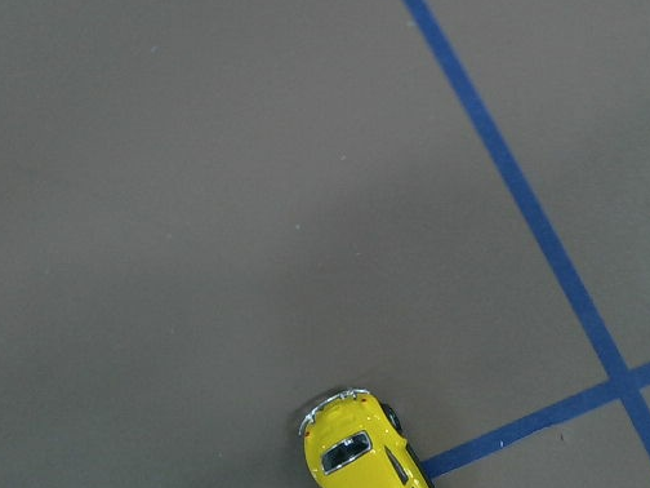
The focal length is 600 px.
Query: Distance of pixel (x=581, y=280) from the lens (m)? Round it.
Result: About 0.30 meters.
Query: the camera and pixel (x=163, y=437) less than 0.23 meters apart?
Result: No.
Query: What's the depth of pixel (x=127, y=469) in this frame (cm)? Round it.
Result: About 33 centimeters.
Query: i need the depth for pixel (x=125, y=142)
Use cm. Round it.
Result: About 35 centimeters.
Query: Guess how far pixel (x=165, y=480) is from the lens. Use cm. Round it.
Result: About 33 centimeters.
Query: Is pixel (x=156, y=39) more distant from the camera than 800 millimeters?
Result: No.
